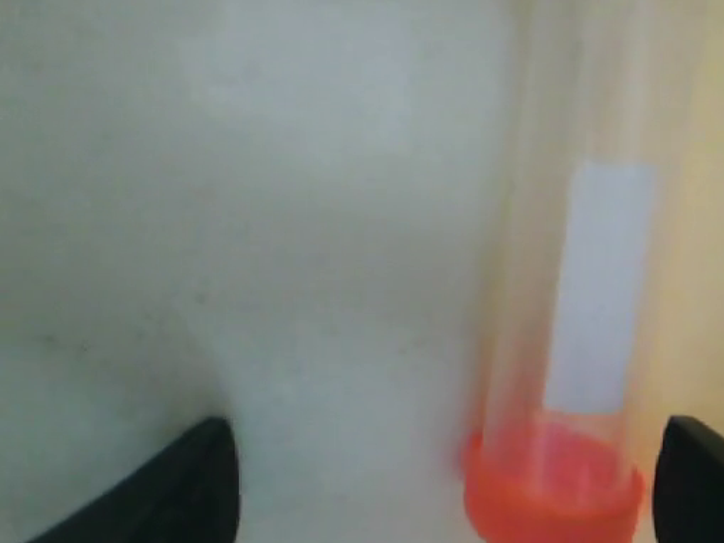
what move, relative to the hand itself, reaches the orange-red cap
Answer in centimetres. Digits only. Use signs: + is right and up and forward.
(+2.0, -1.9, +0.6)
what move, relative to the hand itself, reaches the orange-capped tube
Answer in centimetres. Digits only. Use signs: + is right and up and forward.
(+3.0, +6.6, +2.5)
